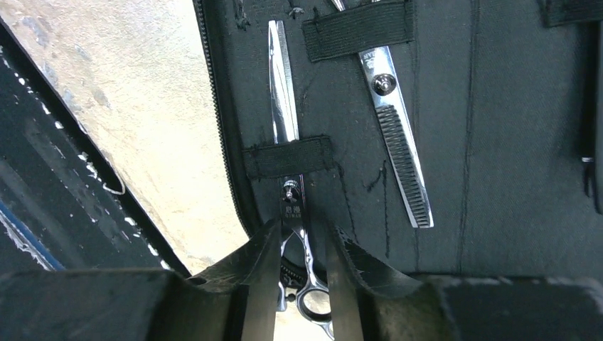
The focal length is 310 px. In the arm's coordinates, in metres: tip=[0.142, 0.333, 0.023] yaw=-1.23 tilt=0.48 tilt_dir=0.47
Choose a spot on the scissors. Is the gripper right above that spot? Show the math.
Scissors: pixel (294, 213)
Going straight down, the gripper lands at: (303, 226)
Error right in the picture ~ -0.005 m
Error up in the picture ~ 0.007 m
Picture right, in the arm's axes = (cos(yaw), sin(yaw)) = (cos(-1.23), sin(-1.23)) = (0.334, -0.942)
Picture up, in the arm's axes = (-sin(yaw), cos(yaw)) = (0.942, 0.334)
Move = error right * picture right + error up * picture up = -0.005 * (0.334, -0.942) + 0.007 * (0.942, 0.334) = (0.005, 0.007) m
Goal = tip + move = (0.142, 0.333) + (0.005, 0.007) = (0.147, 0.340) m
Length of the move = sqrt(0.005**2 + 0.007**2) = 0.009 m
Lined up (within 0.02 m)? 0.009 < 0.02, so yes
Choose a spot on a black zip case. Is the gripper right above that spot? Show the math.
Black zip case: pixel (497, 60)
Going straight down, the gripper lands at: (303, 226)
Error right in the picture ~ 0.076 m
Error up in the picture ~ 0.076 m
Picture right, in the arm's axes = (cos(yaw), sin(yaw)) = (cos(-1.23), sin(-1.23)) = (0.334, -0.942)
Picture up, in the arm's axes = (-sin(yaw), cos(yaw)) = (0.942, 0.334)
Move = error right * picture right + error up * picture up = 0.076 * (0.334, -0.942) + 0.076 * (0.942, 0.334) = (0.097, -0.046) m
Goal = tip + move = (0.142, 0.333) + (0.097, -0.046) = (0.239, 0.287) m
Length of the move = sqrt(0.097**2 + (-0.046)**2) = 0.107 m
Lined up (within 0.02 m)? 0.107 >= 0.02, so no
